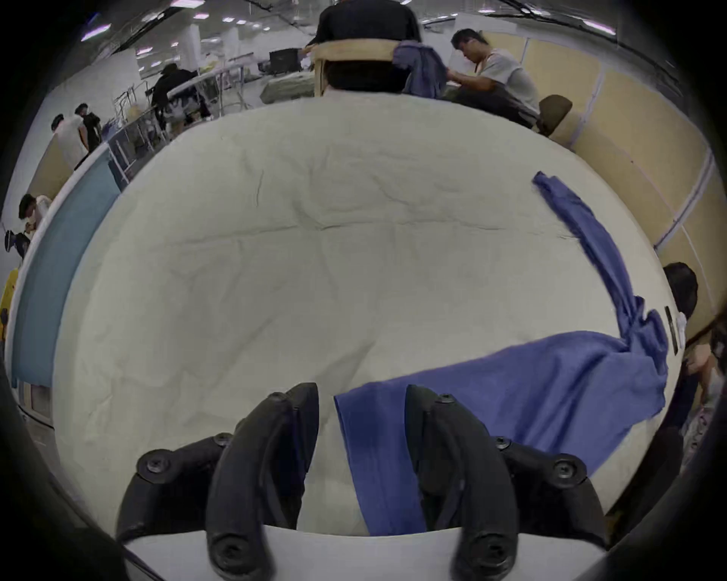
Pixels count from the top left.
Seen from the camera, the spot at (459, 230) lies at a depth of 19.8 cm.
Of the spot at (334, 146) and the spot at (518, 297), the one in front from the camera's view is the spot at (518, 297).
Seen from the camera, of the spot at (343, 424) and the spot at (256, 346) the further one is the spot at (256, 346).
The camera is separated from the spot at (215, 375) by 12.4 cm.
